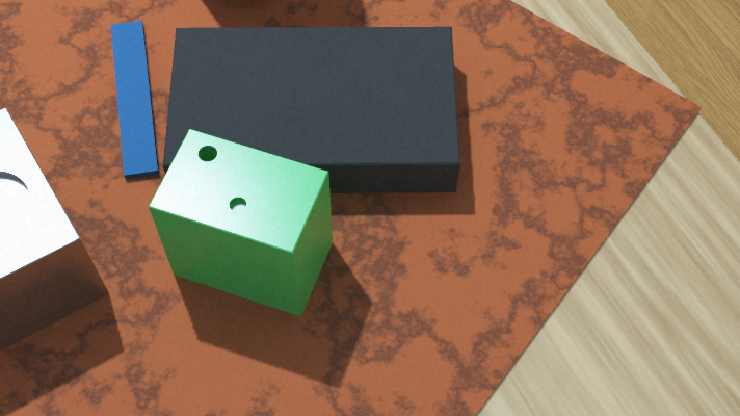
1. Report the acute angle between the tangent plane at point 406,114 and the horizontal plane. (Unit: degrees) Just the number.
0
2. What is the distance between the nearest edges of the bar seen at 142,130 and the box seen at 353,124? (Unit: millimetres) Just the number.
7
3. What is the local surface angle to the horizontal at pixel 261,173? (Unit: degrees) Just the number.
0
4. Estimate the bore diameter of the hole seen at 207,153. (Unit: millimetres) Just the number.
8
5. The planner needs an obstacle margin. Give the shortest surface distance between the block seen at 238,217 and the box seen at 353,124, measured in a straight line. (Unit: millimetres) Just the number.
4
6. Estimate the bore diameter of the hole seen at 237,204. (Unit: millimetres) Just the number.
7
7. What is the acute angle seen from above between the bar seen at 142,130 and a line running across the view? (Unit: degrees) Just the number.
80
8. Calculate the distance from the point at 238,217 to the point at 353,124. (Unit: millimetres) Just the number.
93
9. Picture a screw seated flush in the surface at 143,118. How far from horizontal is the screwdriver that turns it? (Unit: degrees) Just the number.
90
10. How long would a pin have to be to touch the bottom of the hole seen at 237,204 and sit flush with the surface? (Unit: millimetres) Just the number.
3
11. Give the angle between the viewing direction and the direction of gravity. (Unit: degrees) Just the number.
30
